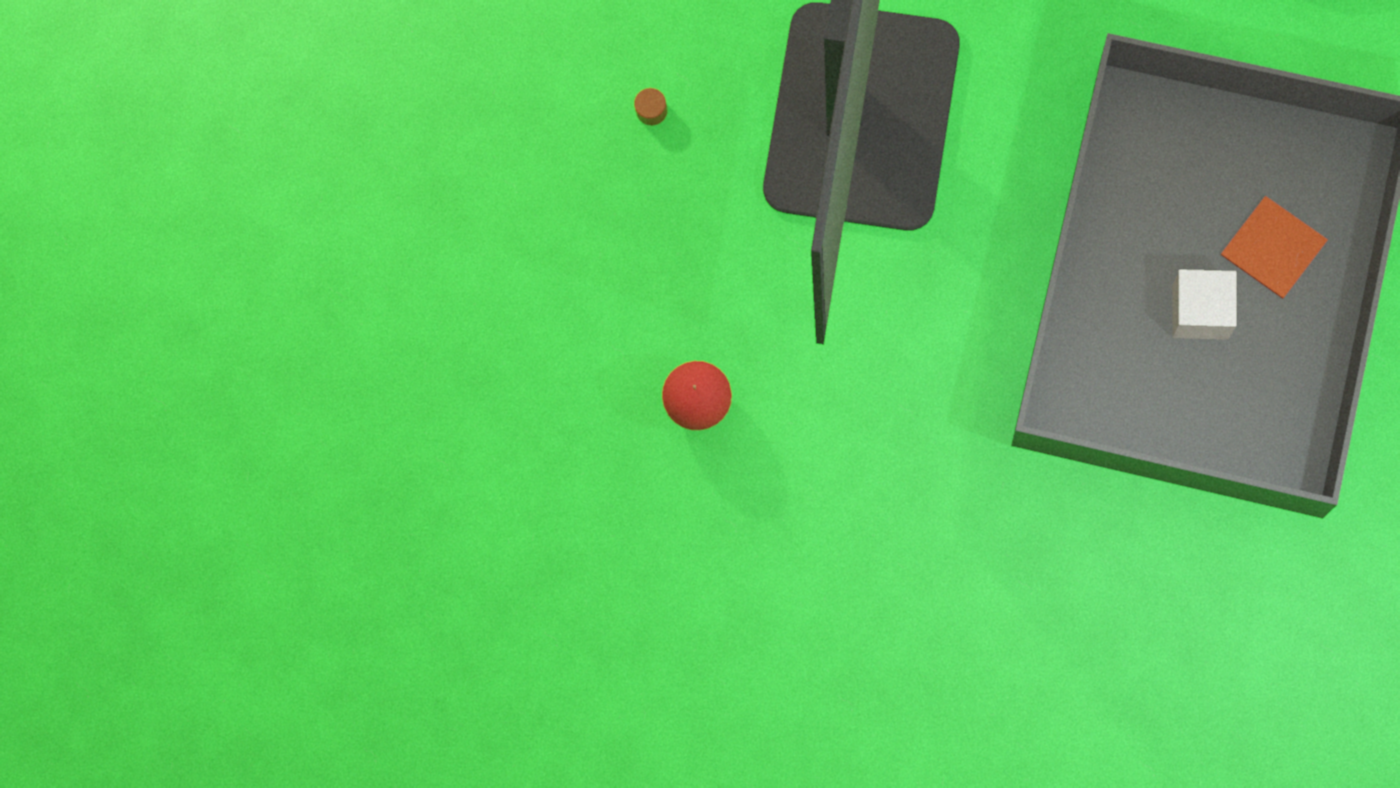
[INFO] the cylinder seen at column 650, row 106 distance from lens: 8.3 feet
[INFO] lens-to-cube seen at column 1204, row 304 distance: 7.9 feet
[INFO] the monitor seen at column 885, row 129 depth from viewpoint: 8.3 feet
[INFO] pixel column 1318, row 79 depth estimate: 8.0 feet
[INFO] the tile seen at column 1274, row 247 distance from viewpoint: 8.1 feet
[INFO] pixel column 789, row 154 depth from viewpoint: 8.3 feet
